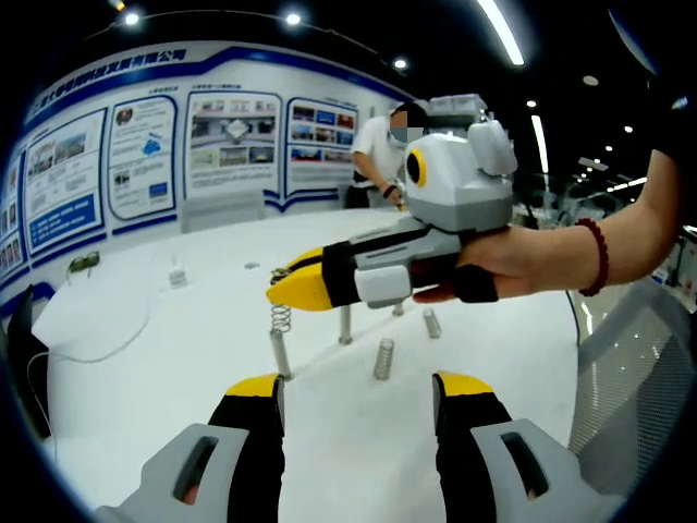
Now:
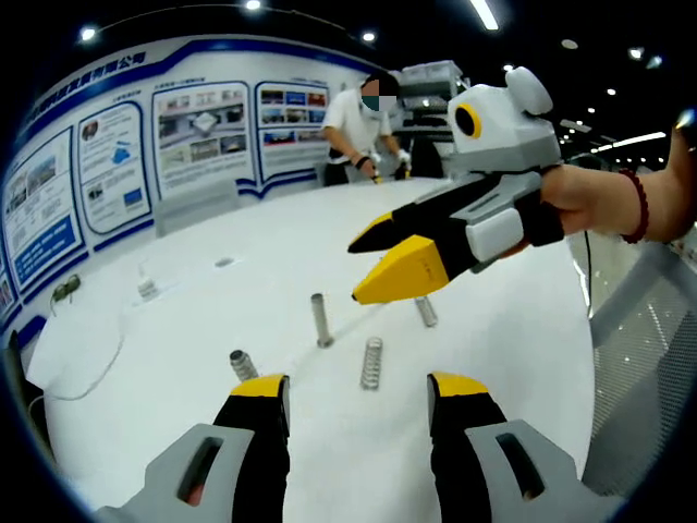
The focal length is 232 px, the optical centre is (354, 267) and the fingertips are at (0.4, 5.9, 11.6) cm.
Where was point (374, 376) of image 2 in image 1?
[386, 369]
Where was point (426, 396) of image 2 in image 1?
[431, 394]
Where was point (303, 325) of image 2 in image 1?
[328, 324]
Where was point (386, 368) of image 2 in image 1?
[395, 365]
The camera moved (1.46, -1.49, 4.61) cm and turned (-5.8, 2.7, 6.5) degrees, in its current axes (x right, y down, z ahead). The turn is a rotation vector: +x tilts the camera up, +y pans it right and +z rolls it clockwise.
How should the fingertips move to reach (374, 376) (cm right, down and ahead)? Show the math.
Match in image 1: (386, 369)
Lens distortion: small
Corrected for the turn = (386, 369) rotated by (5.8, -2.7, -6.5) degrees = (383, 338)
Shift in y = 338 − 376 = -38 px
Pixels from centre = 338 − 267 = 71 px
Depth = (focal length × move down − pixels from centre × move ahead) ÷ shift = (232 × (-1.49) − 71 × 4.61) ÷ (-38) = (-345.68 − 327.31) ÷ (-38) = -672.99 ÷ (-38) = 17.7 cm
Right of the camera ≈ 1.7 cm
Down from the camera ≈ 9.1 cm
Offset = (right, down, depth) − fingertips = (1.7, 9.1, 17.7) − (0.4, 5.9, 11.6) = (1.3, 3.2, 6.1) cm
Between the fingers? no
